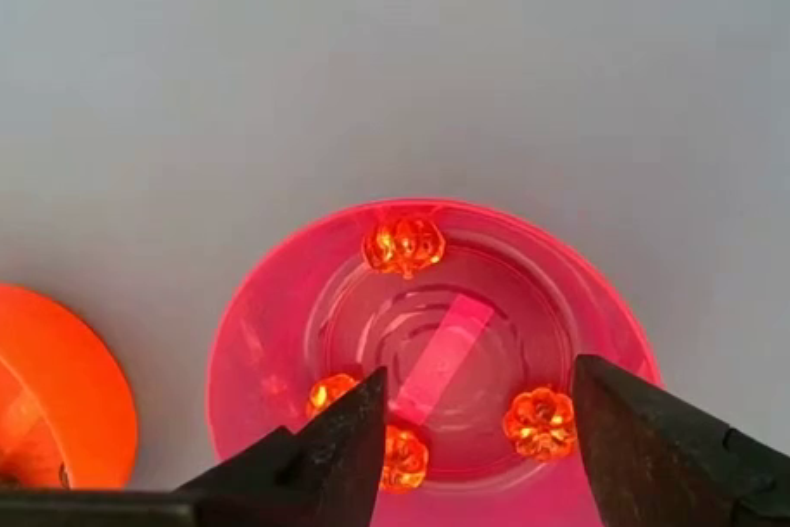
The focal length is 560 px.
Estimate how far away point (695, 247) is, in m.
0.169
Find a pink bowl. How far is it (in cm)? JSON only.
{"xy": [477, 329], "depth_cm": 18.3}
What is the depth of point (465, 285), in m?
0.180
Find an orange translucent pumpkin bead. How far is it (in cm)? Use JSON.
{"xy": [405, 450], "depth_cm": 19.0}
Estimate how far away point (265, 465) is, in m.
0.064
